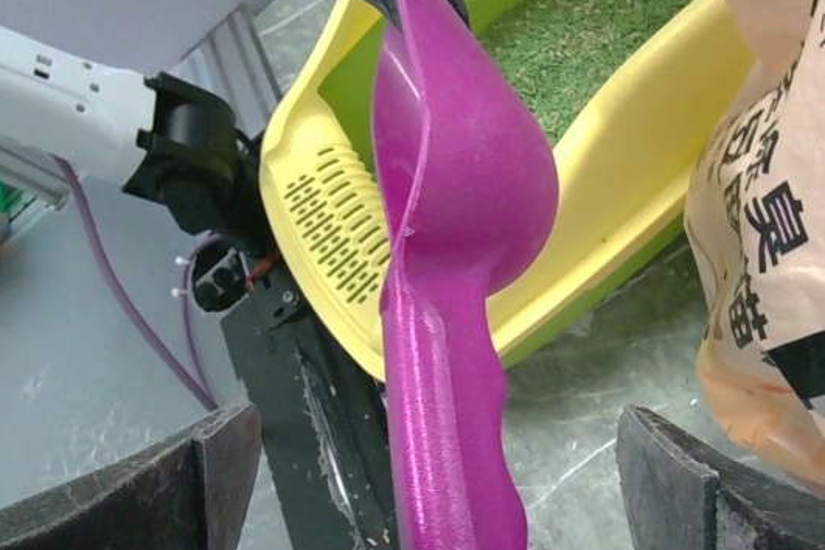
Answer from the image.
Input: Compared with the litter box at pixel (633, 143), is the scoop at pixel (463, 154) further right or left in the photo?
Output: left
Input: To reach the scoop at pixel (463, 154), which is stationary, would the litter box at pixel (633, 143) move closer to the camera or farther from the camera?
Output: closer
